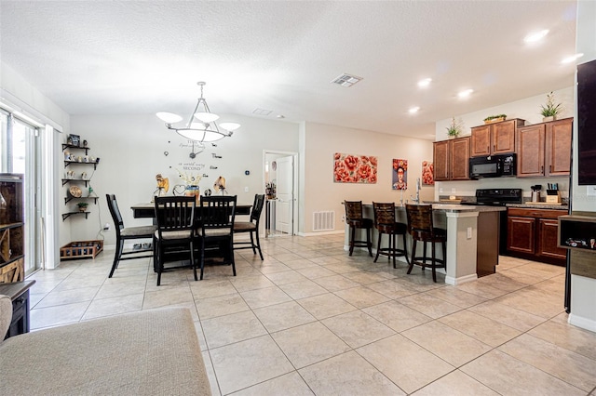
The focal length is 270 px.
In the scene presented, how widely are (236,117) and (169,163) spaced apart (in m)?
1.73

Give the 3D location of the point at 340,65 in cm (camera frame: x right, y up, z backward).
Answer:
(55, 173, -345)

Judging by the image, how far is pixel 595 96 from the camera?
2055mm

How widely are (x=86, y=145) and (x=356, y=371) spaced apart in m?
5.67

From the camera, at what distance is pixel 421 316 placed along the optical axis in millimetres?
2357

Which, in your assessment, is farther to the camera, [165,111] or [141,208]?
[165,111]

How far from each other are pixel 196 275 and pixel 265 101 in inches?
130

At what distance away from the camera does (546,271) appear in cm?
371

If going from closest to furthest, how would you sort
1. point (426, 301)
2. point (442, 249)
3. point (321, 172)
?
point (426, 301), point (442, 249), point (321, 172)

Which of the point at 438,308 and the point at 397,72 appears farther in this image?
the point at 397,72

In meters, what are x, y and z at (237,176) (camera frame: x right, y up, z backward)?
(-1.37, 0.49, -5.97)

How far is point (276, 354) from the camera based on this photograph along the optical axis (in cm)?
181

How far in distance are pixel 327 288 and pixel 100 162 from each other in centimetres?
476

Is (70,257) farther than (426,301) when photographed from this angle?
Yes

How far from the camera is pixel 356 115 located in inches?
230

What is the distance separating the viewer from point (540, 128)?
436cm

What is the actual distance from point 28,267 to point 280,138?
495 centimetres

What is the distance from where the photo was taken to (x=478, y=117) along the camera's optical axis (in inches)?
218

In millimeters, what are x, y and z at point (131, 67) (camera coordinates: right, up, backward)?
(-2033, 1600, -3244)

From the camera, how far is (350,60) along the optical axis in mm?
3324

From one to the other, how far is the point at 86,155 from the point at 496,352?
6.34 m

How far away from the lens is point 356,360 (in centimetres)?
175

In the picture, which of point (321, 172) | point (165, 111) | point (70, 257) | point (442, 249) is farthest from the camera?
point (321, 172)
